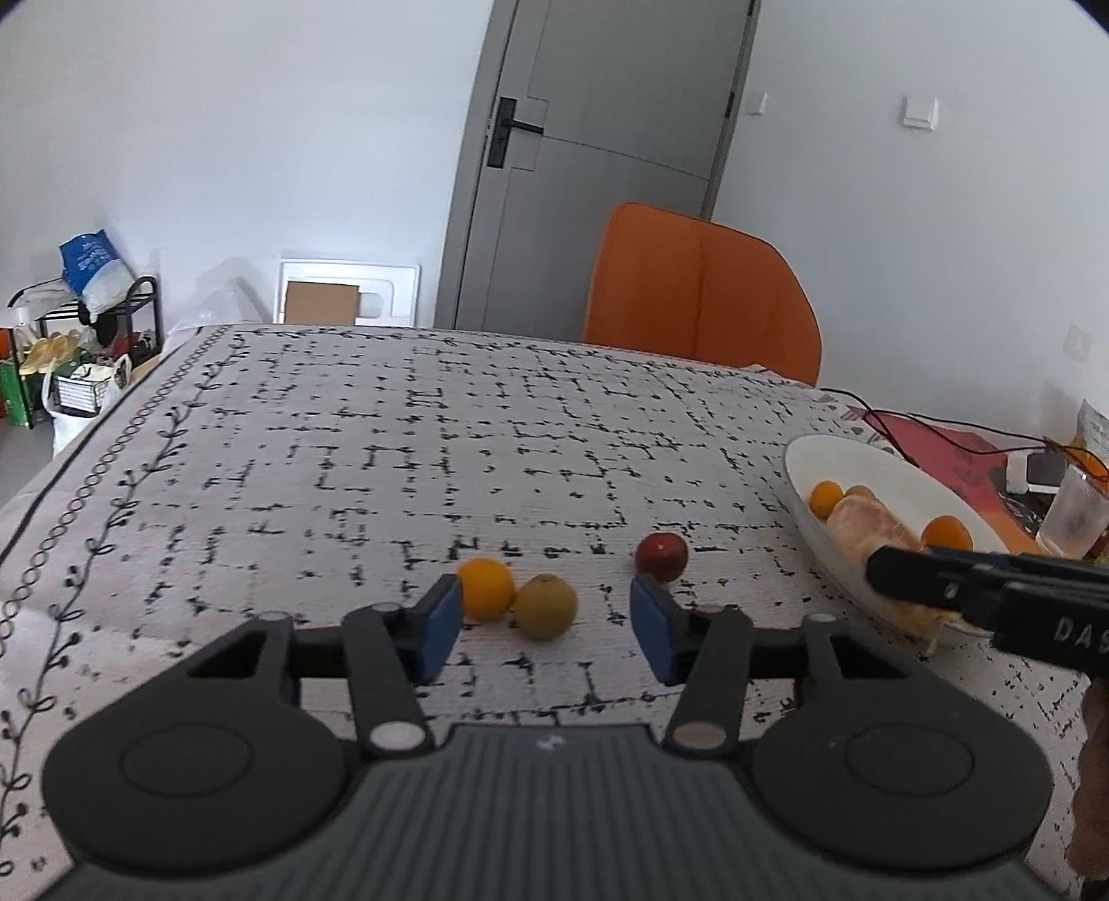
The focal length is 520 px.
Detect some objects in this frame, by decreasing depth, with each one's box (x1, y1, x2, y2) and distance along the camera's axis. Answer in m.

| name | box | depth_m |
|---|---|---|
| brown cardboard box | [284, 281, 360, 325] | 1.456 |
| grey door | [456, 0, 749, 340] | 1.356 |
| white light switch | [744, 92, 768, 115] | 1.314 |
| black metal rack | [7, 276, 165, 428] | 1.259 |
| orange chair | [584, 203, 821, 385] | 0.749 |
| white light switch | [902, 96, 939, 130] | 0.722 |
| white bowl | [783, 435, 1007, 633] | 0.331 |
| orange fruit | [808, 480, 844, 520] | 0.302 |
| orange fruit | [922, 515, 973, 551] | 0.270 |
| dark red fruit | [635, 532, 689, 584] | 0.228 |
| orange fruit | [456, 558, 516, 621] | 0.194 |
| brown round fruit | [513, 574, 578, 641] | 0.191 |

